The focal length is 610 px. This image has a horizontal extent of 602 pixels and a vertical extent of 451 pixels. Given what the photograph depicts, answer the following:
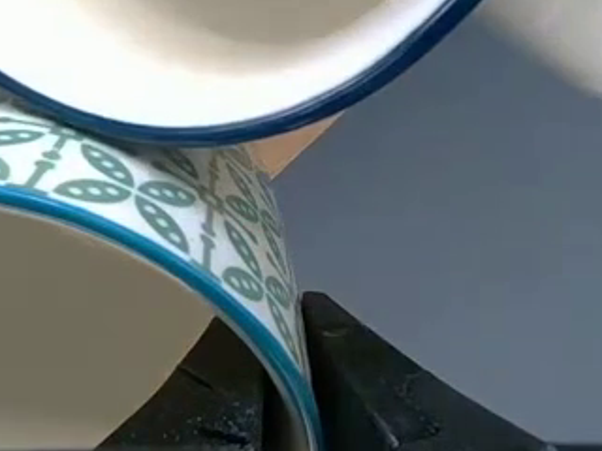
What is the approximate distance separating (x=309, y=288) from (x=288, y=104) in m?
0.18

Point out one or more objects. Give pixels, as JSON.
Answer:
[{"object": "blue-rimmed white mug", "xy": [200, 0]}]

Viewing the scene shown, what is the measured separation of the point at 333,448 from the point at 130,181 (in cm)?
4.4

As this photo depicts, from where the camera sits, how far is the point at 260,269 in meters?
0.09

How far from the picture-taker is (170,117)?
0.247 ft

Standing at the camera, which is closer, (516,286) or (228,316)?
(228,316)

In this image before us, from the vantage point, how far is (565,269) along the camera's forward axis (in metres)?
0.22

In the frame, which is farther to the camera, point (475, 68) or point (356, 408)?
point (475, 68)

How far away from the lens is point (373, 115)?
8.51 inches

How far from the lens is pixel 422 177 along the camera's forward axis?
0.22 metres

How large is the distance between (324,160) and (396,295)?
2.36 inches

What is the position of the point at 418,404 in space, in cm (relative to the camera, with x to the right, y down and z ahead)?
(1.3, 2.0, 6.9)

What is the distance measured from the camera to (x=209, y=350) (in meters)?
0.08

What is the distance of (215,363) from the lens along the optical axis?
7.6 cm

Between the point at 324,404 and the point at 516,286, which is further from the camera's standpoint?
the point at 516,286

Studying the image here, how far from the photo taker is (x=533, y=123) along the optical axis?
0.21 meters

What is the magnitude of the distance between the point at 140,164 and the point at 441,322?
182mm

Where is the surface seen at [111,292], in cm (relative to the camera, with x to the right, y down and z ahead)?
(-3.9, 1.4, 12.1)
